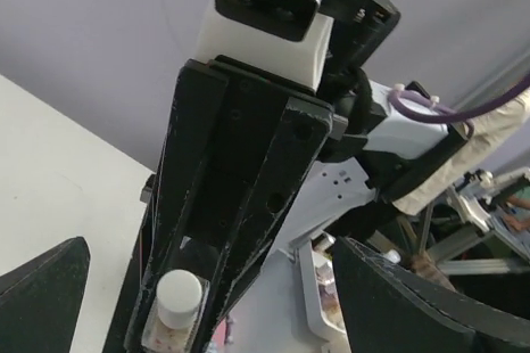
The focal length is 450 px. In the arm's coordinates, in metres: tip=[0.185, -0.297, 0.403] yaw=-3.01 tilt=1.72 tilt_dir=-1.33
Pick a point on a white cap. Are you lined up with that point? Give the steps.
White cap: pixel (180, 292)
Where the gripper would land if lowered vertically: (176, 277)
Offset right in the image: about 0.003 m
Offset up in the image: about -0.003 m
Image right, in the arm's axes = (cos(yaw), sin(yaw)) = (cos(-3.01), sin(-3.01)) = (-0.991, -0.131)
Image up, in the arm's axes = (-sin(yaw), cos(yaw)) = (0.131, -0.991)
Move = offset right * image right + offset up * image up = 0.003 * (-0.991, -0.131) + (-0.003) * (0.131, -0.991) = (-0.003, 0.003) m
New position = tip + move = (0.185, -0.297) + (-0.003, 0.003) = (0.182, -0.294) m
Distance to move = sqrt((-0.003)^2 + 0.003^2) = 0.004 m
Lined up (within 0.02 m)? 0.004 < 0.02, so yes
